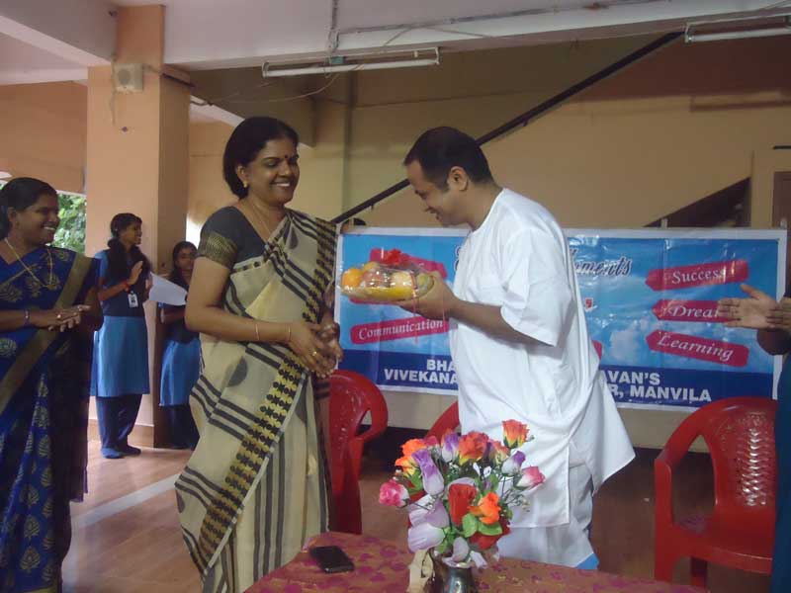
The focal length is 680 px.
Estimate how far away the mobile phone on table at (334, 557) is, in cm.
117.7
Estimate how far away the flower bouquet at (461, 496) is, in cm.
96.7
